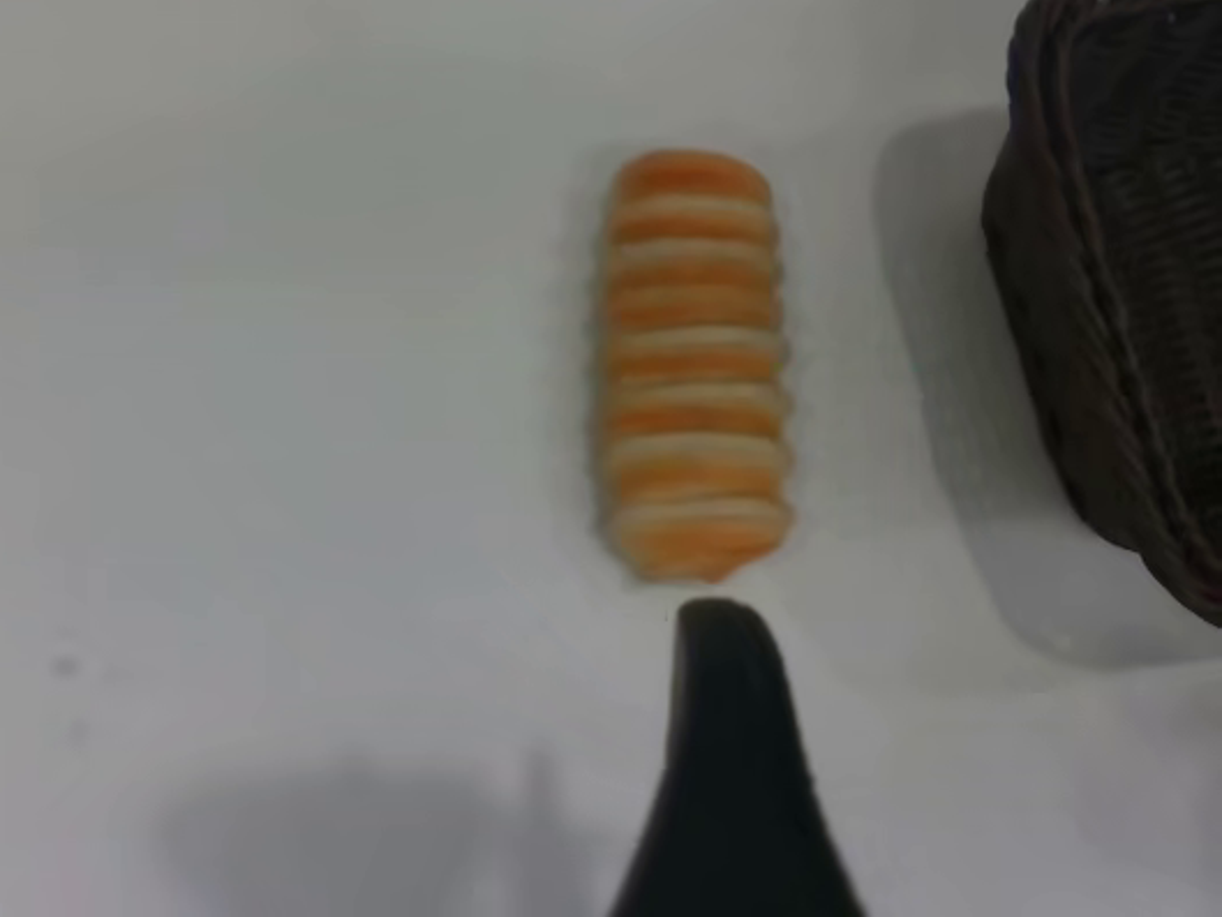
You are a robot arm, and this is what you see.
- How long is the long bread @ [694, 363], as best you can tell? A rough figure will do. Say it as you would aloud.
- Six inches.
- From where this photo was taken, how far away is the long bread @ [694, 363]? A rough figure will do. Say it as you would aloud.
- Eighteen inches.
